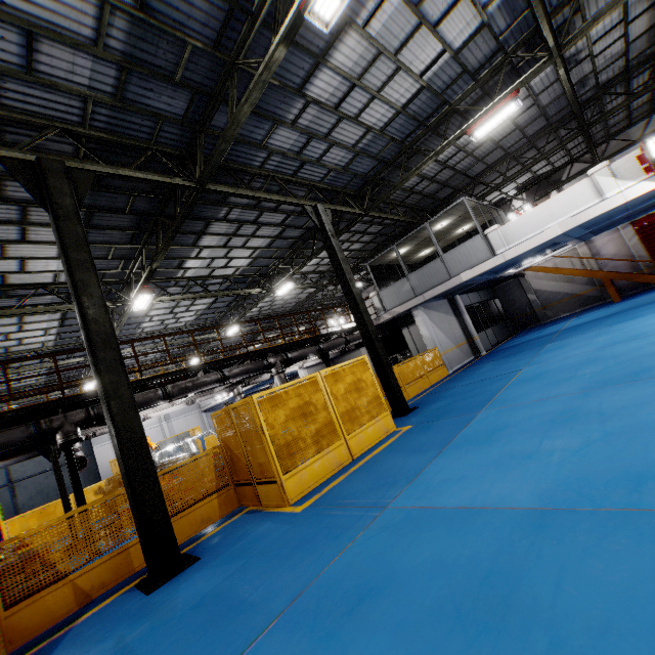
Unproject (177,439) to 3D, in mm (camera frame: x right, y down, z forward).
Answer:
(-8484, 6341, 18531)

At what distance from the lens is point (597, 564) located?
7.95 ft

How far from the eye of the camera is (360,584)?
324 centimetres

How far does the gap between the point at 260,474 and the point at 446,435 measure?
13.1 ft

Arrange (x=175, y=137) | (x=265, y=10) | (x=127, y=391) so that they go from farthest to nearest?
(x=175, y=137), (x=265, y=10), (x=127, y=391)

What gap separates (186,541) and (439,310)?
51.7 ft

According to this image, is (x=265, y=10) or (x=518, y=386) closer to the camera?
(x=265, y=10)

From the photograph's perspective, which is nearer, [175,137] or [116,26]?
[116,26]

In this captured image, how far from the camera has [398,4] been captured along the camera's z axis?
292 inches

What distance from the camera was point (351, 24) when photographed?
7344 millimetres

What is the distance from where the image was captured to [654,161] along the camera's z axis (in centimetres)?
1006

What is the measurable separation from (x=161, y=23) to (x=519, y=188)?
2345 centimetres

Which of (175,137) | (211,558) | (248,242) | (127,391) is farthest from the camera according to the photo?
(248,242)

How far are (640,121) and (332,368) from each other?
79.7 ft

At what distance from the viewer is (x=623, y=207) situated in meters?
13.1

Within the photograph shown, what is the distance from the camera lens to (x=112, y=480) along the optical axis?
15039mm

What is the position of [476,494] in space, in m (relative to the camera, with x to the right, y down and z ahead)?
(1.84, 2.07, 4.05)

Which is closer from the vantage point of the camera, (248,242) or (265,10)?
(265,10)

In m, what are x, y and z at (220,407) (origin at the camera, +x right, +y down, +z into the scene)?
(-12.48, 9.38, 38.22)

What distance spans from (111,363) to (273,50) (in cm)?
660

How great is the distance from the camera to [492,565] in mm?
2811

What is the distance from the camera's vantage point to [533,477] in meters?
3.93

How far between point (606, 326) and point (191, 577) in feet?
48.2
